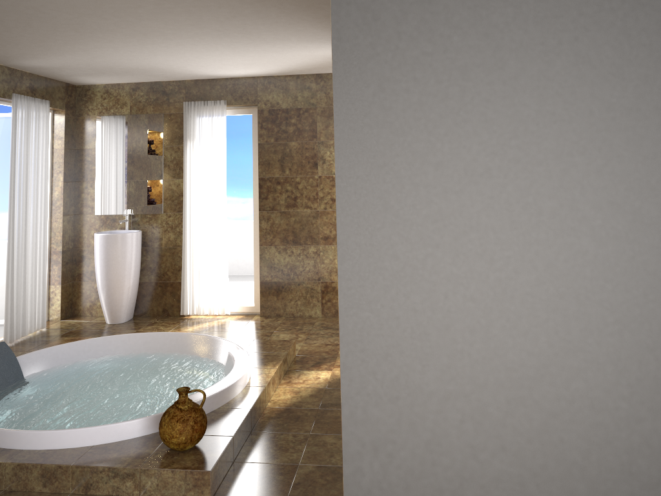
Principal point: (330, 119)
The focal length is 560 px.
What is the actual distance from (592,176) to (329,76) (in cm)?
419

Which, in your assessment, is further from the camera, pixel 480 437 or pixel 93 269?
pixel 93 269

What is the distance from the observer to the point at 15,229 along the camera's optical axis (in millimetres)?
5107

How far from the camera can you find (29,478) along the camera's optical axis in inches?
102

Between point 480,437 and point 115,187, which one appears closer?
point 480,437

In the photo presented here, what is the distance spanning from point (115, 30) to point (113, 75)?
1.86 m

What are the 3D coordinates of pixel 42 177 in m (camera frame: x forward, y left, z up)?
(5.51, 2.84, -0.57)

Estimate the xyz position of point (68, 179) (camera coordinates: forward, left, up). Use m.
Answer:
(6.02, 2.82, -0.64)

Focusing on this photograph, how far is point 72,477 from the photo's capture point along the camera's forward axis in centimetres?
257

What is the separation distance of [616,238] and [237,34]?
3.08 metres

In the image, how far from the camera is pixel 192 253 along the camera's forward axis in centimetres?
582

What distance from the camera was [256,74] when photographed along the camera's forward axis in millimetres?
5860

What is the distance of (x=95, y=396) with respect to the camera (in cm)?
352

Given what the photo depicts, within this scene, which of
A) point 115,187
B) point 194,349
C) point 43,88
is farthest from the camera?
point 115,187

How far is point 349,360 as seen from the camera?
73.4 inches

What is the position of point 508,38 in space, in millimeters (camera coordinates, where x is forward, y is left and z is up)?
(1900, -608, 276)

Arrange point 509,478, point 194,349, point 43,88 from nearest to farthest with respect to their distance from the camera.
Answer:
point 509,478 → point 194,349 → point 43,88

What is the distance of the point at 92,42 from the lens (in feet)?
14.2

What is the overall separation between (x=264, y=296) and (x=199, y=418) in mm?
3063

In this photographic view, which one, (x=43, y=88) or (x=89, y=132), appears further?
(x=89, y=132)

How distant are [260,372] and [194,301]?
7.48 feet

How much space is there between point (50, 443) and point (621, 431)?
257cm

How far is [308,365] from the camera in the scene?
4.21 metres
